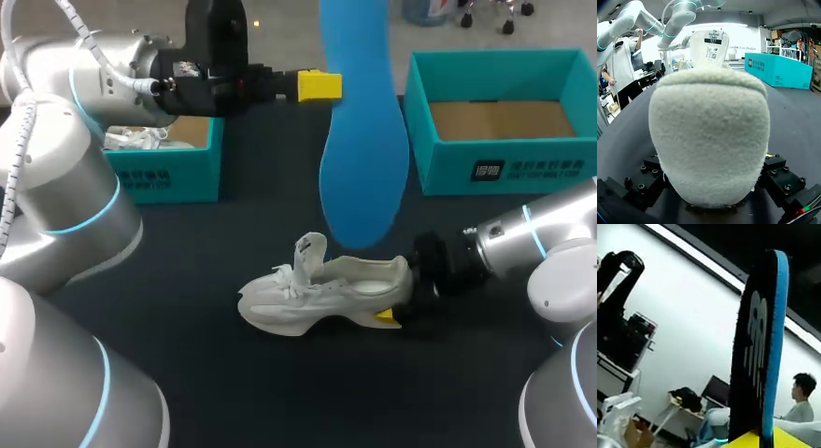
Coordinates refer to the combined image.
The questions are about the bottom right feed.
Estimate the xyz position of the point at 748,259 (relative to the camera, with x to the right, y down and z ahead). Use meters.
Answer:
(0.523, -1.104, 2.981)

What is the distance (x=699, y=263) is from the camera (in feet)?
10.54

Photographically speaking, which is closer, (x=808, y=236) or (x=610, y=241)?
(x=808, y=236)

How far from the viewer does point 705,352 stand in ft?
10.29

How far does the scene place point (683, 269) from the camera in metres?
3.20

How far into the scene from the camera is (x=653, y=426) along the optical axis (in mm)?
2955

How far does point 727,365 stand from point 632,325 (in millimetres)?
1468

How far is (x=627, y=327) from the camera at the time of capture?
2.63 m

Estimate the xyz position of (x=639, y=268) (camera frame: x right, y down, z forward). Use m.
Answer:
(-0.792, -0.720, 2.252)

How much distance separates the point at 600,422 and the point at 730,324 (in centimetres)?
223.7

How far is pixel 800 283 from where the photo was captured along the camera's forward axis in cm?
297.2

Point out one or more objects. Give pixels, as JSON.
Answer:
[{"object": "insole", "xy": [762, 350]}]

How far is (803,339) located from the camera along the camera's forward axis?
3.36 meters

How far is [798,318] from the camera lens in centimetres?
313.4

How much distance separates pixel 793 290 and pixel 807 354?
3.827ft

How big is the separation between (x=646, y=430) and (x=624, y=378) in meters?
0.86

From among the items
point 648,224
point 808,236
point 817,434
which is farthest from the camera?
point 648,224

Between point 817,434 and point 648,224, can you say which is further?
point 648,224
